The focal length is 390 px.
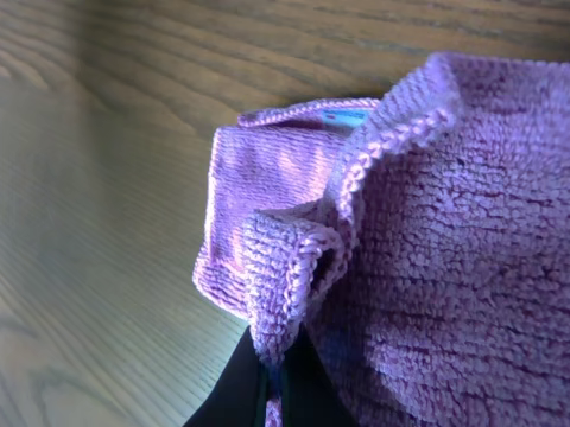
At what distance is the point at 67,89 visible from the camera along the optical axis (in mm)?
280

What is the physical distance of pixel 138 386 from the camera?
23.5 centimetres

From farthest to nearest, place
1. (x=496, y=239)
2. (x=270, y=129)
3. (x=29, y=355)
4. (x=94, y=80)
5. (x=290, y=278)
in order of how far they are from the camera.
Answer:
(x=29, y=355) > (x=94, y=80) > (x=270, y=129) > (x=496, y=239) > (x=290, y=278)

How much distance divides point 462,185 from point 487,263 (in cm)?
2.1

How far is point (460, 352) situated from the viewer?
92mm

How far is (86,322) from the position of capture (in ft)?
0.855

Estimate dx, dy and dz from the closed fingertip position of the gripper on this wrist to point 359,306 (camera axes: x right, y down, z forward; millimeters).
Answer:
(22, -11, 3)

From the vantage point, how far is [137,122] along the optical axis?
0.243m

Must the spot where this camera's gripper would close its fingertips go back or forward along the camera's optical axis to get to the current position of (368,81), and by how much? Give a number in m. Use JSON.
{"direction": "forward", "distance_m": 0.079}

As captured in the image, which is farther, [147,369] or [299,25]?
[147,369]

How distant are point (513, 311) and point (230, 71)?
0.576 feet

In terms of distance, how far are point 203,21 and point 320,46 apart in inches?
3.10

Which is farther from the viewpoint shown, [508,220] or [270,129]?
[270,129]

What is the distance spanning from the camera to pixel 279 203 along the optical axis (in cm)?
17.1

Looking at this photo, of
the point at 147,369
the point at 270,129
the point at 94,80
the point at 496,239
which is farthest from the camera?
the point at 94,80

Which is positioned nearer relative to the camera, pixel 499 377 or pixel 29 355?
pixel 499 377

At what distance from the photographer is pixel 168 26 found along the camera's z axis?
233 mm

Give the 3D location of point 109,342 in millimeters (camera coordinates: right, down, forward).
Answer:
(-115, 85, 249)

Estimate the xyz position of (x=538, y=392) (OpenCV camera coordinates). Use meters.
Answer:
(0.058, 0.041, 0.090)

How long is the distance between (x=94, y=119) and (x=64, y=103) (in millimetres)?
39

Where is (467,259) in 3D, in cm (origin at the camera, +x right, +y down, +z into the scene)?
(4.6, 1.2, 9.9)

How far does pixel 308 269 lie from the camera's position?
0.244 feet

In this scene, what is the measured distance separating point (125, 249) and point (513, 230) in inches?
8.56

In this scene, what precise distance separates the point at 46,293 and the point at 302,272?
0.282 metres

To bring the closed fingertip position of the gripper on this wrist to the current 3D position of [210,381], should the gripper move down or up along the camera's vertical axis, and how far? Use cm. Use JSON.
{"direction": "down", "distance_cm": 5.8}

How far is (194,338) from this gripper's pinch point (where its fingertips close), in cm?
13.5

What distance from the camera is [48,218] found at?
0.937 feet
